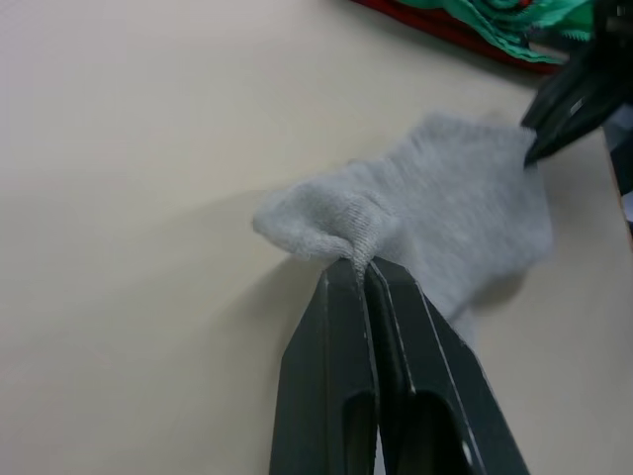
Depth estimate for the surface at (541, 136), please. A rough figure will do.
Looks like 19 cm.
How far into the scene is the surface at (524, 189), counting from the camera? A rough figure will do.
I'd say 18 cm.
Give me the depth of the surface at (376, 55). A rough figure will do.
24 cm, roughly.
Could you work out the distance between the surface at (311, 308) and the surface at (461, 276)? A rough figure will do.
Just about 10 cm.
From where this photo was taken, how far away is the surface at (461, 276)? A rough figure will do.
It's about 15 cm away.
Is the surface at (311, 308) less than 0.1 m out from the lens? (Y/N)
Y.
